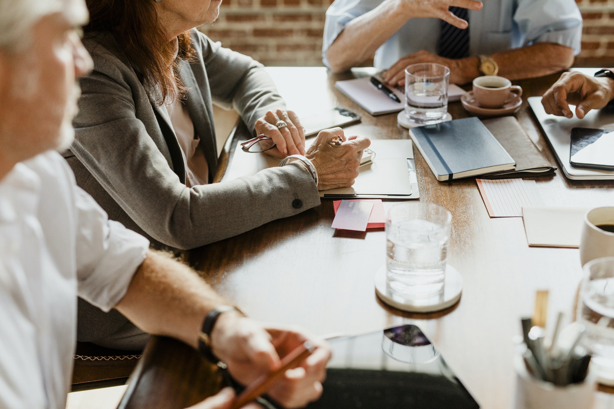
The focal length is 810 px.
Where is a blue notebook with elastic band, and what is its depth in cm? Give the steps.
Pixel: (461, 149)
Edges: (409, 136), (515, 163)
Apparent size = sqrt((515 - 409)**2 + (163 - 136)**2) = 109 px
Real size ~ 16.2 cm
Depth = focal length * real size / apparent size = 810 * 16.2 / 109 = 120.4 cm
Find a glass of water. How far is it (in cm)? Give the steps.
Pixel: (416, 249)
Edges: (413, 297), (418, 201)
Apparent size = sqrt((418 - 413)**2 + (297 - 201)**2) = 96 px
Real size ~ 10.7 cm
Depth = focal length * real size / apparent size = 810 * 10.7 / 96 = 90.3 cm
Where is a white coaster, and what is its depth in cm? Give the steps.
Pixel: (426, 302)
Edges: (377, 295), (461, 291)
Apparent size = sqrt((461 - 377)**2 + (295 - 291)**2) = 84 px
Real size ~ 9.3 cm
Depth = focal length * real size / apparent size = 810 * 9.3 / 84 = 89.7 cm
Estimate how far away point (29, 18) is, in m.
0.75
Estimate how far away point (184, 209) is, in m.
1.04
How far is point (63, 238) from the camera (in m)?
0.89
